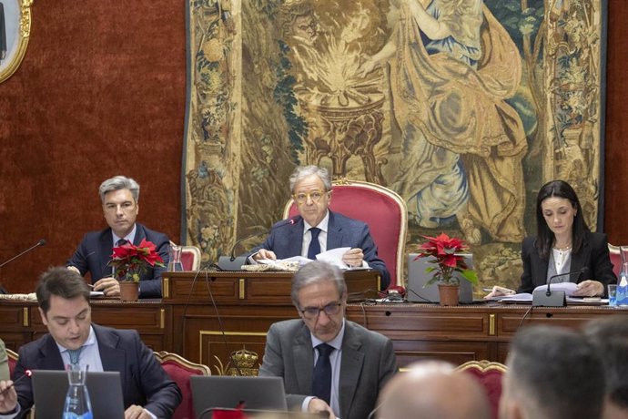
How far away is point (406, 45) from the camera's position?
15516 mm

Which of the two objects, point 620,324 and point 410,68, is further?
point 410,68

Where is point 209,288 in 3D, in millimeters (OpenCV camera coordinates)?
(-543, 410, 11199)

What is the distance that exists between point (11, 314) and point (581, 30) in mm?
4834

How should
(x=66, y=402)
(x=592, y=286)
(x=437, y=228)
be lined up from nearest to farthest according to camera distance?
(x=66, y=402)
(x=592, y=286)
(x=437, y=228)

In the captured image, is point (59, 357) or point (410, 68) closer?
point (59, 357)

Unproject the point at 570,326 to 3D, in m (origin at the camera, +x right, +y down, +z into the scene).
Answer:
(1.21, 0.55, 10.19)

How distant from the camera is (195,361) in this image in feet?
36.6

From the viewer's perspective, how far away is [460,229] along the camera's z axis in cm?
1527

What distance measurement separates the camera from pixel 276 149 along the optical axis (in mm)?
15806

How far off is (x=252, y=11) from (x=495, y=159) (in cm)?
210

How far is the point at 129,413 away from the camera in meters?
7.85

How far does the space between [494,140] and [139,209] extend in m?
2.89

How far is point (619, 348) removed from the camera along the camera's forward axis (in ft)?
15.0

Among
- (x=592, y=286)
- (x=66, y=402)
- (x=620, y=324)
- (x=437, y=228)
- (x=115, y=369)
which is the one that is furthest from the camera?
(x=437, y=228)

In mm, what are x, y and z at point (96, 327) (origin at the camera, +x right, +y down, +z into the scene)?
(-907, 490, 8946)

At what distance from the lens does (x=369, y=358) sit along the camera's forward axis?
843 centimetres

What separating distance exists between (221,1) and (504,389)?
11882mm

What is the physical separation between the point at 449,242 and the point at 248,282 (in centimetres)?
115

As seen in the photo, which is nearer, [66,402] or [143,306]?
[66,402]

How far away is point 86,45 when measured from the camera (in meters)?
16.5

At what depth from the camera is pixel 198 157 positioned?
15760mm

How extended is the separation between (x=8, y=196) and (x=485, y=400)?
45.6 ft
